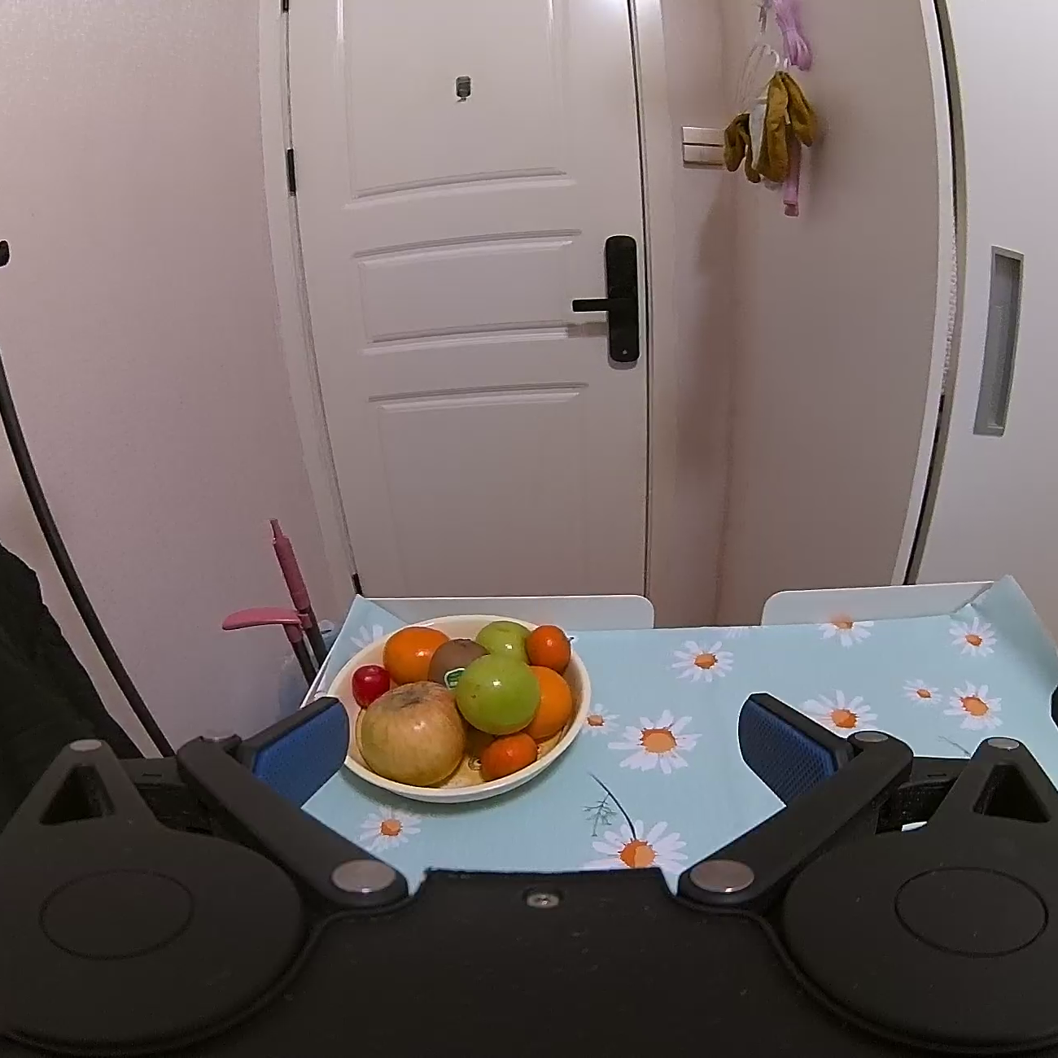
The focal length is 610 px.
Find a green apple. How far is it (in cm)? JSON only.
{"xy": [499, 692], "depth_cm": 37.4}
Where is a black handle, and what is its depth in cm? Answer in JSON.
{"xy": [621, 247], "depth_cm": 112.6}
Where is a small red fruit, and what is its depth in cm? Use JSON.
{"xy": [368, 674], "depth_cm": 45.3}
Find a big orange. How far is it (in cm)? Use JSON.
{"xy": [408, 652], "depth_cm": 46.0}
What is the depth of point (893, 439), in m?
0.575
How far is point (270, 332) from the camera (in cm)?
118.3
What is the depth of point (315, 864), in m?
0.062
